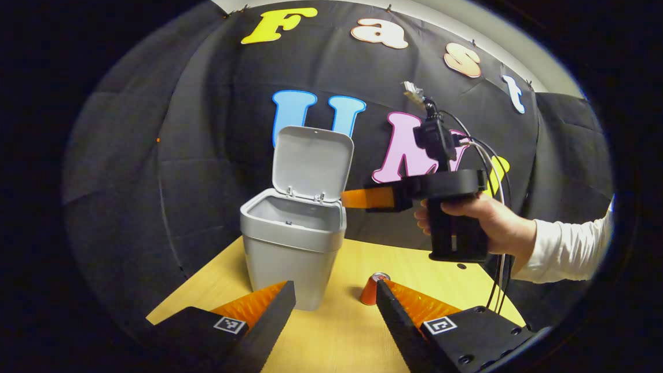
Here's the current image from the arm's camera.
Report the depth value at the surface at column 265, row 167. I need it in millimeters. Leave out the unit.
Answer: 706
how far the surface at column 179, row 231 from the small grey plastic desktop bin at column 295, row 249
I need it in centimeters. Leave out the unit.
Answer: 69.5
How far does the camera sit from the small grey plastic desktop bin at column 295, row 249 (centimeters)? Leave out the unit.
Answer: 33.6
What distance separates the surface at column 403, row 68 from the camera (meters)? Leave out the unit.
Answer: 0.523
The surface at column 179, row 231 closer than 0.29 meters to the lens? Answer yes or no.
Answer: no
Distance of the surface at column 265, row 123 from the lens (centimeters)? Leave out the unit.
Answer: 63.6
